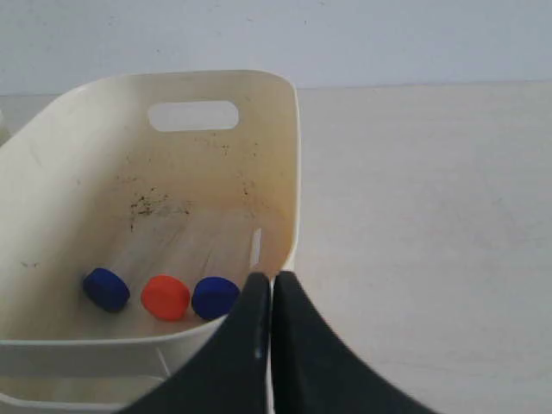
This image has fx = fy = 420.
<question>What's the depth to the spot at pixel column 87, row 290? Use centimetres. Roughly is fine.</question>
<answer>32 centimetres.</answer>
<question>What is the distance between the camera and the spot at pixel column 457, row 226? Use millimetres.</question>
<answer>389 millimetres.</answer>
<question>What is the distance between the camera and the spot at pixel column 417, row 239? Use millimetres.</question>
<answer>379 millimetres.</answer>
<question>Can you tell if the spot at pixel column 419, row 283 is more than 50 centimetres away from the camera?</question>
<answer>No.</answer>
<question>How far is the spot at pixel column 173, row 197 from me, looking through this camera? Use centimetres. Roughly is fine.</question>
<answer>41 centimetres.</answer>
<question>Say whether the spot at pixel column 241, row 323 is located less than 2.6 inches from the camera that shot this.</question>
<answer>No.</answer>
